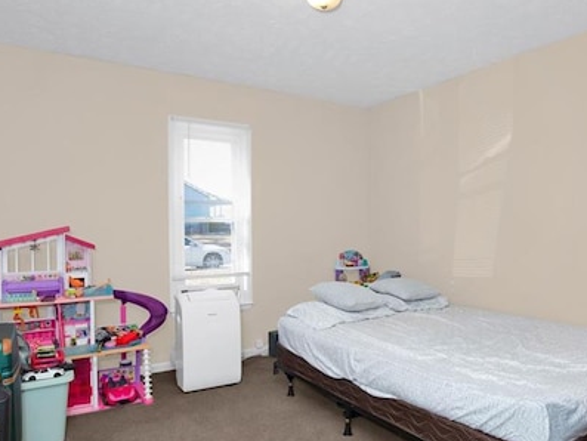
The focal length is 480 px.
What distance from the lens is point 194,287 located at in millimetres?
4536

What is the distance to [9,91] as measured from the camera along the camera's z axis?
3.81 m

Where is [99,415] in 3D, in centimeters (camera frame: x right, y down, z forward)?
(-132, 134, 338)

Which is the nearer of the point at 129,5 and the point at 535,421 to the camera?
the point at 535,421

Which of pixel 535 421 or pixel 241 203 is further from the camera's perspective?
pixel 241 203

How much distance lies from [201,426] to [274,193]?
2406mm

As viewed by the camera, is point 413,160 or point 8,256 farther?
point 413,160

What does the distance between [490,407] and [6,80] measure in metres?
3.92

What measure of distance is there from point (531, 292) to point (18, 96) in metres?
4.17

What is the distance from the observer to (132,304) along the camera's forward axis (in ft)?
13.5

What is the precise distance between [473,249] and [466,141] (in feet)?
3.13

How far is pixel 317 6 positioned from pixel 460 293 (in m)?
2.71

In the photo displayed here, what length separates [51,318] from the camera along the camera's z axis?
3639 mm

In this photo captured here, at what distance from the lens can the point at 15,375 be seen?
246cm

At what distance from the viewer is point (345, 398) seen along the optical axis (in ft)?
9.72

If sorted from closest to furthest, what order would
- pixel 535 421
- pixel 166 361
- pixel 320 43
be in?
pixel 535 421 < pixel 320 43 < pixel 166 361

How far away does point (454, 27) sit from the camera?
3260 mm

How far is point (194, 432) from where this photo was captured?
303cm

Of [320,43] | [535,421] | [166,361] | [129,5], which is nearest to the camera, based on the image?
[535,421]

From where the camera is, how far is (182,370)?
12.3 feet

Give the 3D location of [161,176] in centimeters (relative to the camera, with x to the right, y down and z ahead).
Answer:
(-114, -38, 435)

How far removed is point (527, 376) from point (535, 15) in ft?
7.49

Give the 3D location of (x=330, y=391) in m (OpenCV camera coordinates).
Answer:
(0.25, 1.12, 3.11)
